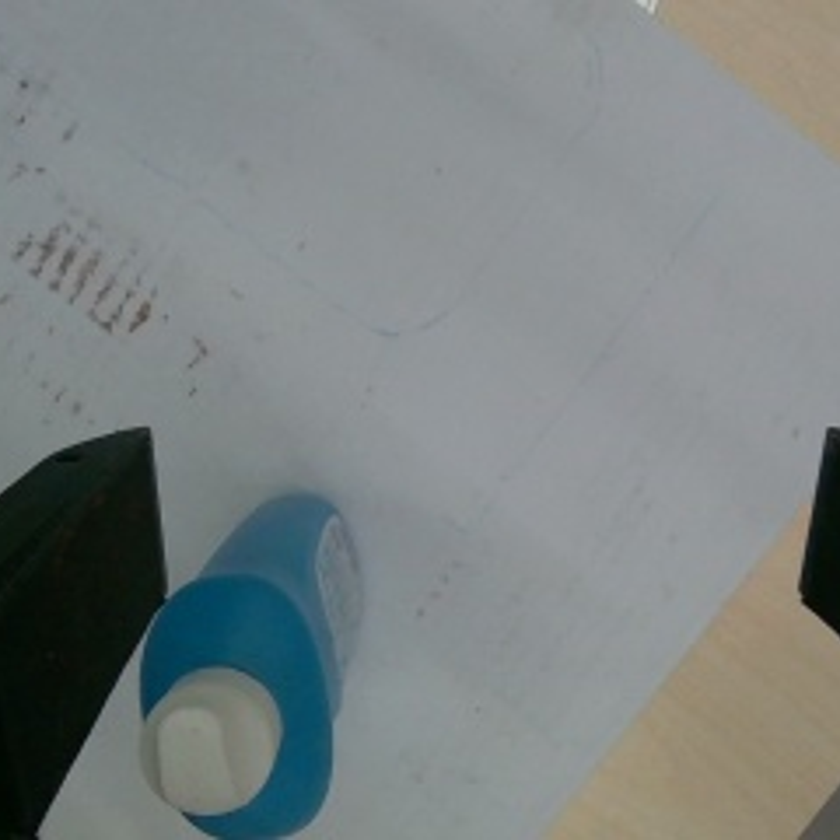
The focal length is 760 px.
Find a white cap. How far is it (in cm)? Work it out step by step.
Pixel: (215, 726)
Edge pixels: (166, 694), (260, 788)
Size in pixels = sqrt((260 - 166)**2 + (788 - 694)**2) = 133 px
Physical size ~ 3.3 cm
Distance = focal length * physical size / size in pixels = 760 * 3.3 / 133 = 18.9 cm
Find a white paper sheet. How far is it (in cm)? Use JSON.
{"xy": [421, 246], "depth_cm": 36.9}
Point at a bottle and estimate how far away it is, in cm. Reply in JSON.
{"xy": [250, 638], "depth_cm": 20.3}
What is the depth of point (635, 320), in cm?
37.1
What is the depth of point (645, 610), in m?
0.376
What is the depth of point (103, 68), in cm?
36.6
